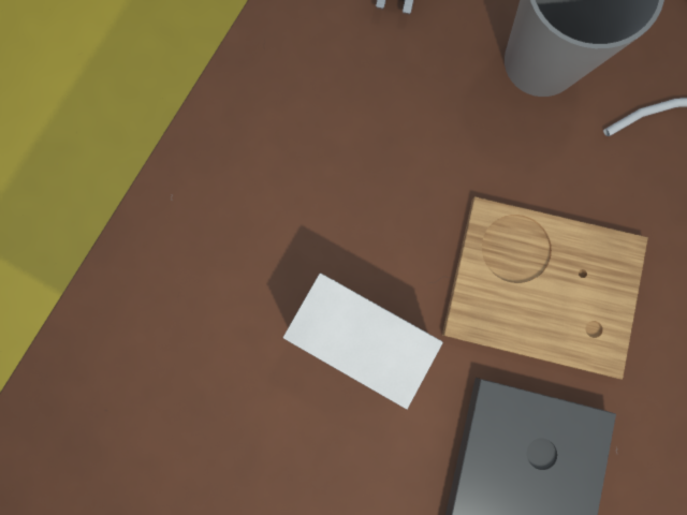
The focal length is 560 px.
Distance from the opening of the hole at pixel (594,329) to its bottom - 0.5 cm
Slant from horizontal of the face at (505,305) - 0°
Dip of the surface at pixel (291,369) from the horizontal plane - 0°
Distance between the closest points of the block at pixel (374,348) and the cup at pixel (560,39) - 20.5 cm
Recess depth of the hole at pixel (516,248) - 0.4 cm
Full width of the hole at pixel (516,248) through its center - 5.3 cm
